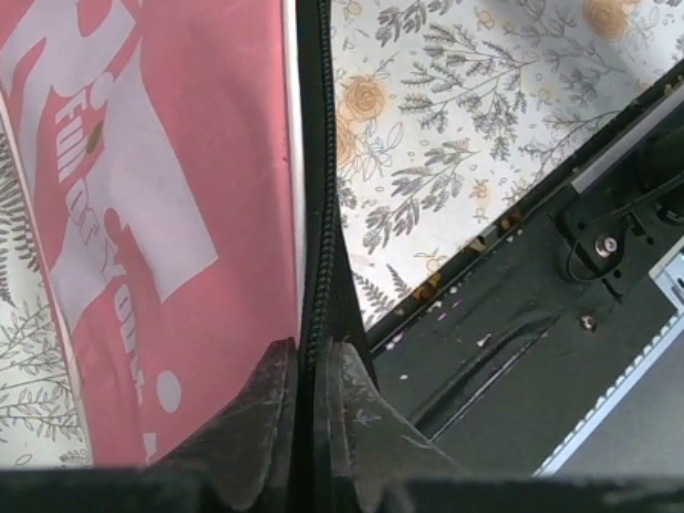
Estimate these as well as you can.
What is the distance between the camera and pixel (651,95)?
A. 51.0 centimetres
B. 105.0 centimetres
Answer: A
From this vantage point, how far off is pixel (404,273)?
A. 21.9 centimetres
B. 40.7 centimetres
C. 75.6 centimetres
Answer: B
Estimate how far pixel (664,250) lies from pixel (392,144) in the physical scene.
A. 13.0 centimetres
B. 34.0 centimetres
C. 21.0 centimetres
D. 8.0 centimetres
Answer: C
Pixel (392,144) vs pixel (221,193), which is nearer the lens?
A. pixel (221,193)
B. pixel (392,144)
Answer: A
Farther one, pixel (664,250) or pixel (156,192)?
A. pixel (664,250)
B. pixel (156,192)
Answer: A
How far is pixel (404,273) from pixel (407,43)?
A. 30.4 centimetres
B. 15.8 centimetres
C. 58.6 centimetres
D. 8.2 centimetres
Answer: B
